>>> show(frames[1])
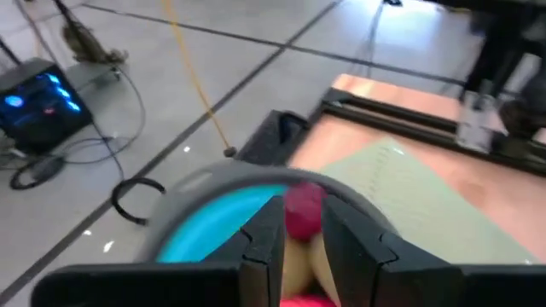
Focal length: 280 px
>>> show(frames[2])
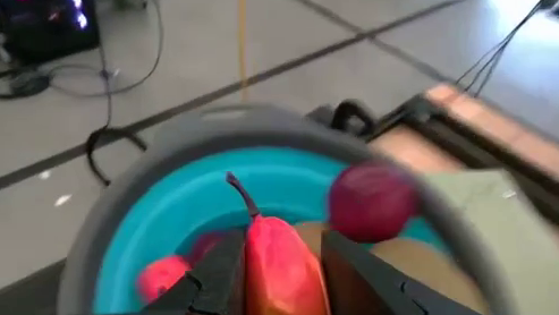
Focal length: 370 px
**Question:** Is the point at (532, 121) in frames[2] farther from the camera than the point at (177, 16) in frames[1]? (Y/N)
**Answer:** N

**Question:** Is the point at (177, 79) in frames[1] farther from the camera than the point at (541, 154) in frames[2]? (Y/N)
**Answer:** Y

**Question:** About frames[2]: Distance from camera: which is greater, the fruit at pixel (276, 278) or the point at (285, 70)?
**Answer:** point at (285, 70)

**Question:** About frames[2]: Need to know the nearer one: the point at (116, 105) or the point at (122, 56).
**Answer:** point at (116, 105)

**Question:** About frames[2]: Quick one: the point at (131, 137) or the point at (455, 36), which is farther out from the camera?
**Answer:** point at (455, 36)

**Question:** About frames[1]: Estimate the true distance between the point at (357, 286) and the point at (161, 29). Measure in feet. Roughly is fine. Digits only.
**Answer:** 13

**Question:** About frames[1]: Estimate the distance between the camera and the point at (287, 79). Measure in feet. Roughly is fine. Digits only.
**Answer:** 8

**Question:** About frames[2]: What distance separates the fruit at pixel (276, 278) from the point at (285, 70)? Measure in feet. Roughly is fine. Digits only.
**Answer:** 7

